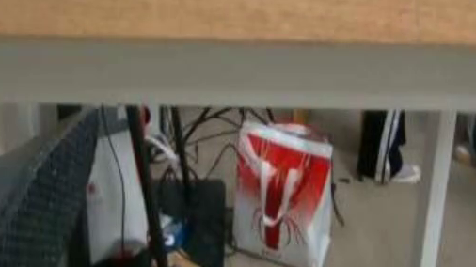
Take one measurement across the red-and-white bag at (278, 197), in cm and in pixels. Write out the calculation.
Physical size: about 29.2 cm
Opposite edges: (235, 195), (331, 200)
Size in pixels = sqrt((331 - 235)^2 + (200 - 195)^2) = 96 px
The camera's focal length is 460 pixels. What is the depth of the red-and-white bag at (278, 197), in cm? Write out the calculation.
Distance = focal length * physical size / size in pixels = 460 * 29.2 / 96 = 139.9 cm
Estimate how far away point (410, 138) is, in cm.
224.1
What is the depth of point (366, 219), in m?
1.667
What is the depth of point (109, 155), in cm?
114.2
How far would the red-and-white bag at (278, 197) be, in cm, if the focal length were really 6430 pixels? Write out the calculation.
Distance = focal length * physical size / size in pixels = 6430 * 29.2 / 96 = 1955.8 cm
